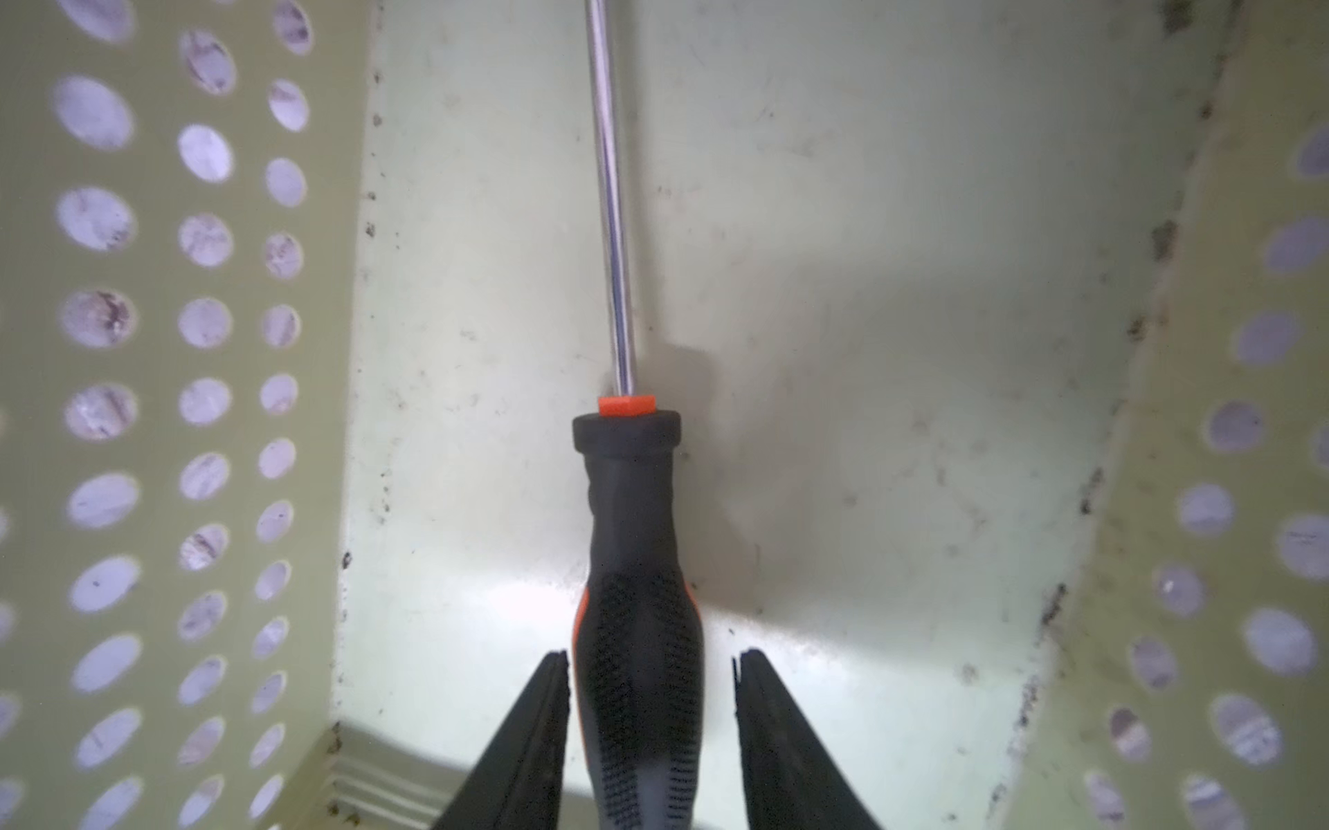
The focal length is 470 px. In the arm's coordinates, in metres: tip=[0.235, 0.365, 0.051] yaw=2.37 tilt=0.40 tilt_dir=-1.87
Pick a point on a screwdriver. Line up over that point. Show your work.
Screwdriver: at (637, 631)
Going straight down, the gripper lands at: (647, 675)
Offset right in the image ~ -0.003 m
Offset up in the image ~ 0.007 m
Image right, in the arm's axes = (cos(yaw), sin(yaw)) = (cos(2.37), sin(2.37)) = (-0.717, 0.697)
Image up, in the arm's axes = (-sin(yaw), cos(yaw)) = (-0.697, -0.717)
Move = offset right * image right + offset up * image up = -0.003 * (-0.717, 0.697) + 0.007 * (-0.697, -0.717) = (-0.003, -0.007) m
Goal = tip + move = (0.235, 0.365) + (-0.003, -0.007) = (0.232, 0.358) m
Length of the move = sqrt((-0.003)**2 + (-0.007)**2) = 0.008 m
Already lined up (within 0.02 m)? 0.008 < 0.02, so yes
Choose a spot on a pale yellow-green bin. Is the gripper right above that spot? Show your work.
Pale yellow-green bin: at (181, 360)
Going straight down, the gripper lands at: (647, 675)
Offset right in the image ~ -0.088 m
Offset up in the image ~ 0.059 m
Image right, in the arm's axes = (cos(yaw), sin(yaw)) = (cos(2.37), sin(2.37)) = (-0.717, 0.697)
Image up, in the arm's axes = (-sin(yaw), cos(yaw)) = (-0.697, -0.717)
Move = offset right * image right + offset up * image up = -0.088 * (-0.717, 0.697) + 0.059 * (-0.697, -0.717) = (0.022, -0.104) m
Goal = tip + move = (0.235, 0.365) + (0.022, -0.104) = (0.257, 0.261) m
Length of the move = sqrt(0.022**2 + (-0.104)**2) = 0.106 m
Lined up (within 0.02 m)? 0.106 >= 0.02, so no
